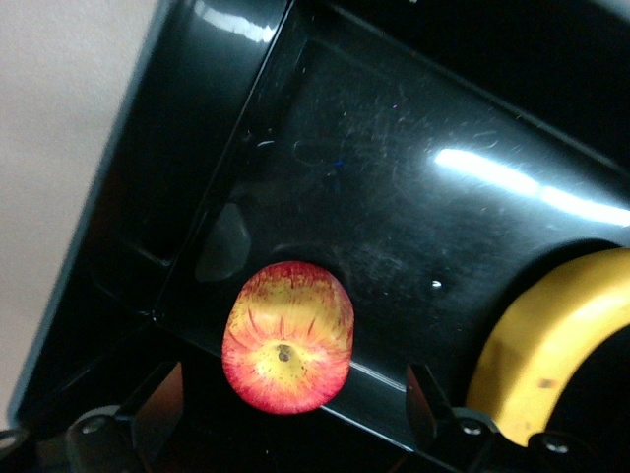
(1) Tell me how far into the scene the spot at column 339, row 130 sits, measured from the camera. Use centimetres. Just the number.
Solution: 21.7
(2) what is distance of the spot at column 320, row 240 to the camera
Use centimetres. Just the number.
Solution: 23.2
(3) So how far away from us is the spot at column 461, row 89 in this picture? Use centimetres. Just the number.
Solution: 20.8
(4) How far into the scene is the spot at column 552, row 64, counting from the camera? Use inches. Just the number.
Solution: 6.0
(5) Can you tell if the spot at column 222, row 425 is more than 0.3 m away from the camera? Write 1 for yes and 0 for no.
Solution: 0
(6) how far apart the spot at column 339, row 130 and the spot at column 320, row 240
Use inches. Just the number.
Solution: 2.6
